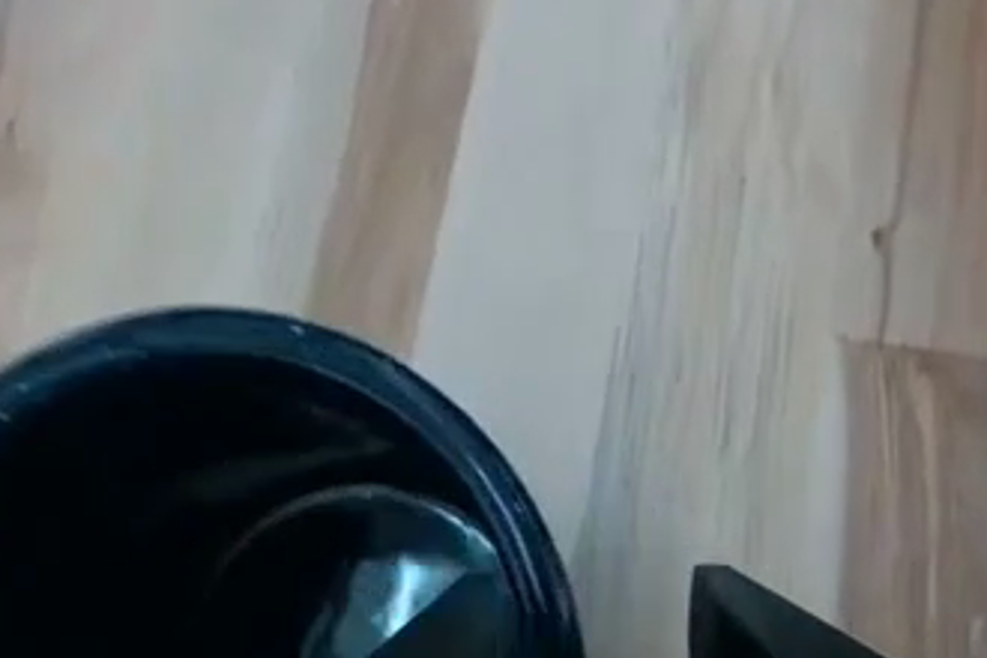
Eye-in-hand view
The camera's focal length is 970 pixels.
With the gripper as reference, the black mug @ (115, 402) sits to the left.
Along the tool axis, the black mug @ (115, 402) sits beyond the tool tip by 2.9 centimetres.
